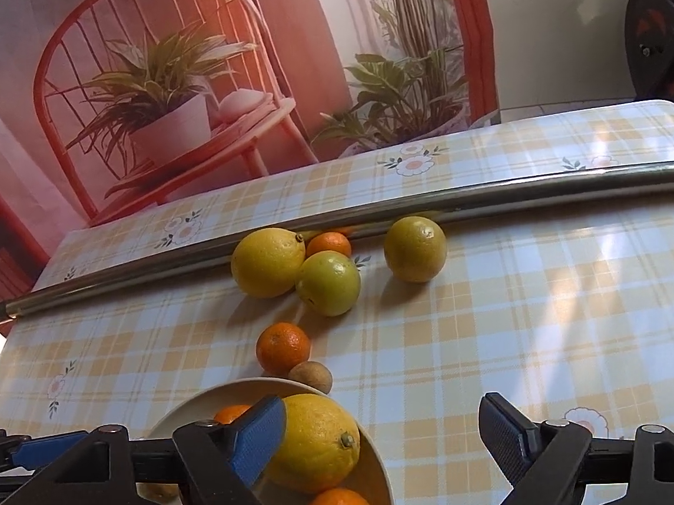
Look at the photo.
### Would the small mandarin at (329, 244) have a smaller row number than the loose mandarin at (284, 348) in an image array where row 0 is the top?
Yes.

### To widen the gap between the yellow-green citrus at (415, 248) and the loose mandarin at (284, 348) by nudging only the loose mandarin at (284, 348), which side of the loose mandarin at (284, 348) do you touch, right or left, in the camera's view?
Right.

